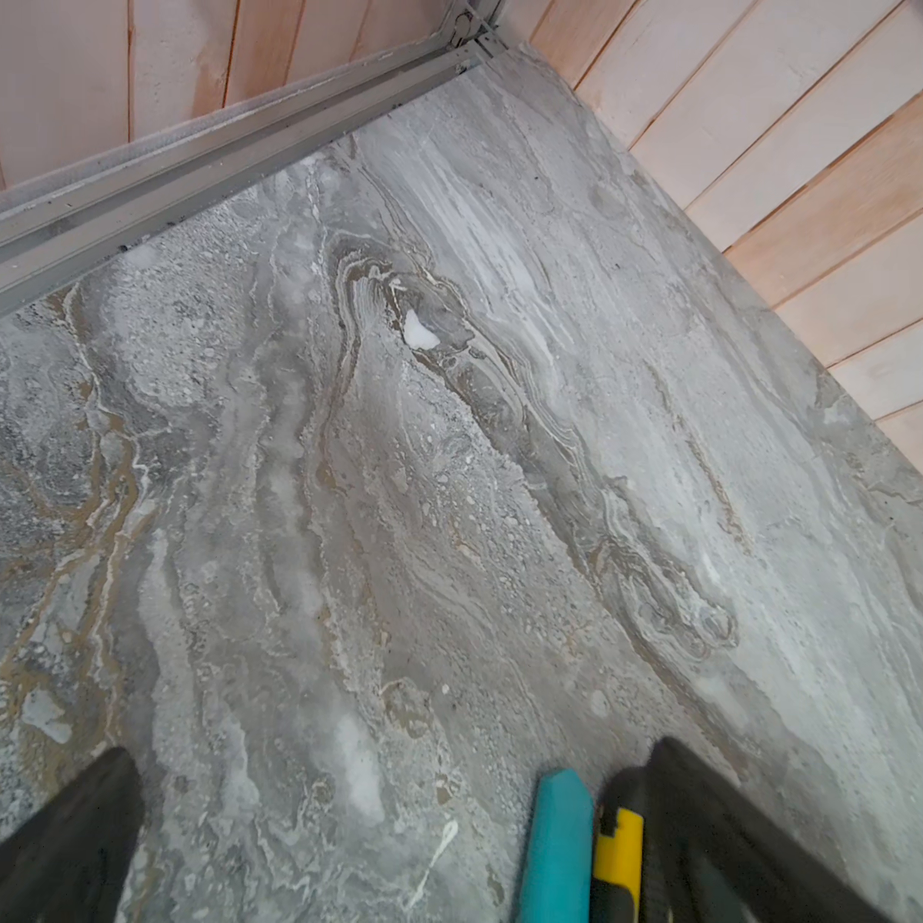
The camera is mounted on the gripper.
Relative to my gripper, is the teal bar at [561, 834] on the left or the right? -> right
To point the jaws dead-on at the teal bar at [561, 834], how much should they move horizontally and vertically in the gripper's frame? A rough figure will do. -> 6 cm right / 11 cm down
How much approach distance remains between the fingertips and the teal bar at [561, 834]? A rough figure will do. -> around 5 cm
